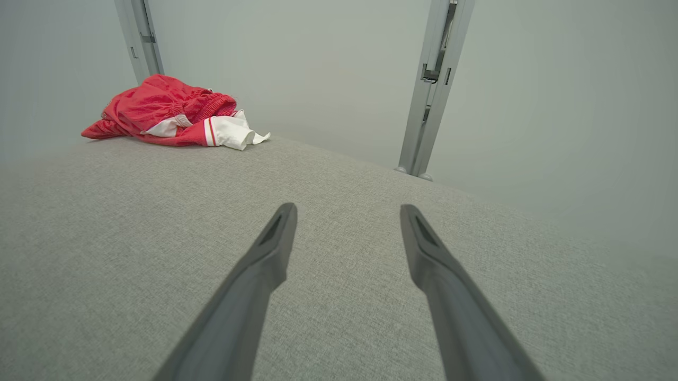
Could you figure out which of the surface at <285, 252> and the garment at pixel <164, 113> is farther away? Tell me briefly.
The garment at pixel <164, 113>, by depth.

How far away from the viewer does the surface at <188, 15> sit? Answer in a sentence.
I'd estimate 32.5 inches.

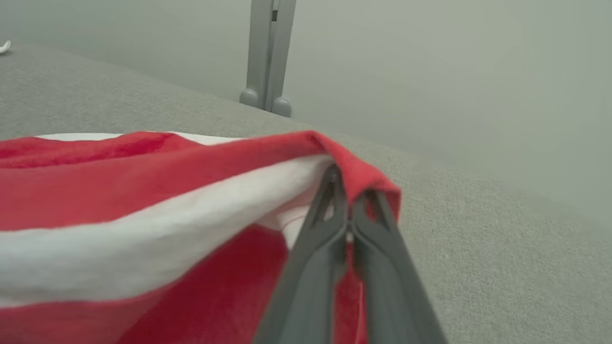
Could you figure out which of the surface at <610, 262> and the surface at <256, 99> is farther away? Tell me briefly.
The surface at <256, 99>, by depth.

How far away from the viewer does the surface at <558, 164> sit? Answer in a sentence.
I'd estimate 26.3 inches.

